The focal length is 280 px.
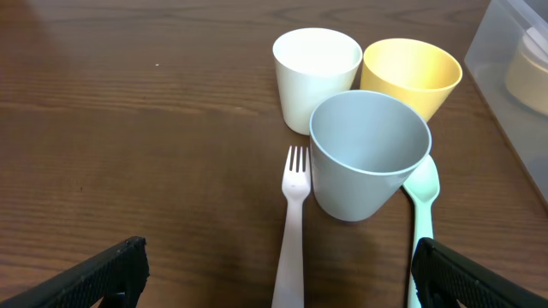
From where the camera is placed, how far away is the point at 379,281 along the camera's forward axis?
0.653 feet

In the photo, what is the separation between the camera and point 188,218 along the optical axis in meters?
0.232

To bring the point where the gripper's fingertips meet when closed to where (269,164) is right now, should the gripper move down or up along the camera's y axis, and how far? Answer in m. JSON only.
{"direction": "up", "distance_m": 0.024}

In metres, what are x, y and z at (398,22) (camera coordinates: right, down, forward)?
(0.197, -0.213, 0.445)

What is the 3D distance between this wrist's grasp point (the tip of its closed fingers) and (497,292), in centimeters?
6.1

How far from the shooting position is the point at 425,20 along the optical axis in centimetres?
44.8

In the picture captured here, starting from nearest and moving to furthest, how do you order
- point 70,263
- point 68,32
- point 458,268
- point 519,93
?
point 458,268, point 70,263, point 519,93, point 68,32

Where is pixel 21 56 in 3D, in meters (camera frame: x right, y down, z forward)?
(-0.366, -0.142, 0.396)

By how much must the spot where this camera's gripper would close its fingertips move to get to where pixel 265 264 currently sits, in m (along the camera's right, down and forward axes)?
(-0.007, 0.049, 0.112)

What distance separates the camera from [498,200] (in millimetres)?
239

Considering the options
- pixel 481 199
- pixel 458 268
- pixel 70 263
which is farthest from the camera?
pixel 481 199

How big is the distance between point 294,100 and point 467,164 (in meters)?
0.178

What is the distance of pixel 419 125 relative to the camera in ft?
0.587

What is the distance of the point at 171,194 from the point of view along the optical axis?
0.247m

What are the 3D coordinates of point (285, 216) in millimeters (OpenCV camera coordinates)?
(8, 52, 232)

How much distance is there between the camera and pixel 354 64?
245 mm

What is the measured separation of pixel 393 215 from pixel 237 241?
130mm

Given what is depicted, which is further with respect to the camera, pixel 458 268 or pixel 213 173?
pixel 213 173

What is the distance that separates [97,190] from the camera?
0.250 meters

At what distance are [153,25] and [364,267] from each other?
0.466 meters

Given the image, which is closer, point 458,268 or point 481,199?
point 458,268

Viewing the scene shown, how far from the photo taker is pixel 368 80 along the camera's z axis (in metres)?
0.228

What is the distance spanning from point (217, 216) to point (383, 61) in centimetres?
20.3

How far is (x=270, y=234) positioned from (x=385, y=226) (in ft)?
0.309

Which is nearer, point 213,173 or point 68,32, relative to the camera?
point 213,173

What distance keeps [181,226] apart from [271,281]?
8.6 centimetres

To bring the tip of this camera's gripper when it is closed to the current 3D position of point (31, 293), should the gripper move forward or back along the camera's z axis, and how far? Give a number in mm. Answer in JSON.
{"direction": "back", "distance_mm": 34}
